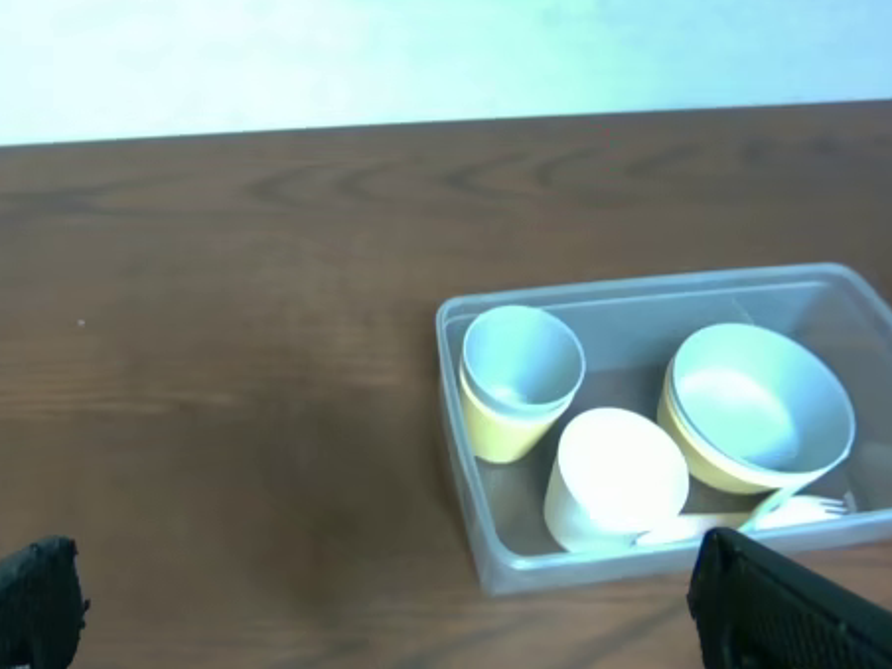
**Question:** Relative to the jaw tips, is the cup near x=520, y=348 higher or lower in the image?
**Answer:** higher

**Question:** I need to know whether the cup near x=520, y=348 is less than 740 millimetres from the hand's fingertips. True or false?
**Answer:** true

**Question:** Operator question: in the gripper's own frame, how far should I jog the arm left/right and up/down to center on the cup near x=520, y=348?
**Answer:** right: 97 millimetres and down: 122 millimetres

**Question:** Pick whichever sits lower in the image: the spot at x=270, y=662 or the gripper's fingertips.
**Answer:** the spot at x=270, y=662

